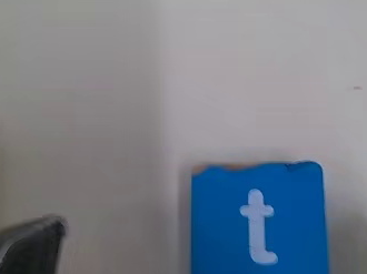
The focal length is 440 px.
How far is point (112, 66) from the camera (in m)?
0.121
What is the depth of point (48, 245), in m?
0.087
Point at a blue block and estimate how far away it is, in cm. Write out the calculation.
Pixel: (259, 226)
Edges: (192, 228), (325, 228)
Apparent size = 325 - 192 = 133 px
True size ≈ 3.0 cm
Distance = focal length · true size / apparent size = 440 · 3.0 / 133 = 9.9 cm
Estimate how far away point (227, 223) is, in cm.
10.0
